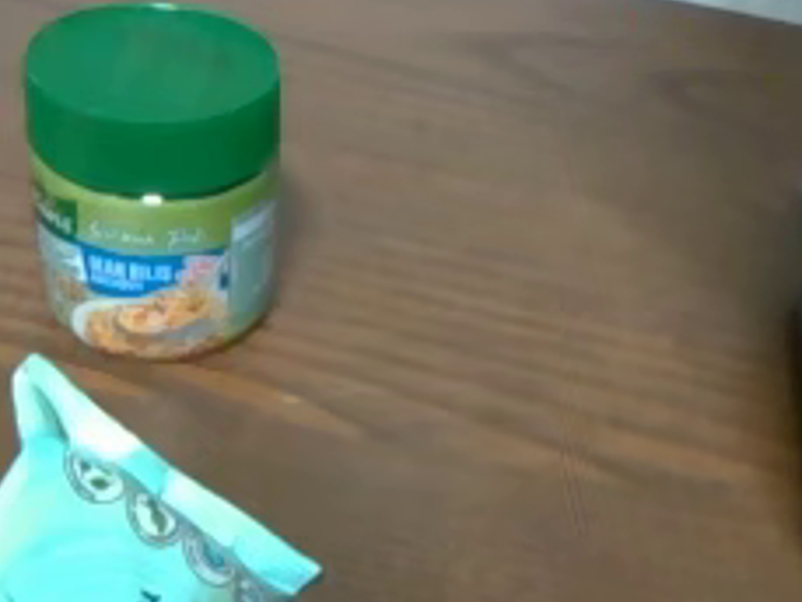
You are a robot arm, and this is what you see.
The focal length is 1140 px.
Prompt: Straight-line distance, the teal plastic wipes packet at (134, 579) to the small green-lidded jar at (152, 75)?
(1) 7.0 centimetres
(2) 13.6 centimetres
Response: 2

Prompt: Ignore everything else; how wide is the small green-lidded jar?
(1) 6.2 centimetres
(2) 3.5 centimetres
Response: 1

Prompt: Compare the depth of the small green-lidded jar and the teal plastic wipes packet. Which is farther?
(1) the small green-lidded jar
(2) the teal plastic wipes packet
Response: 1

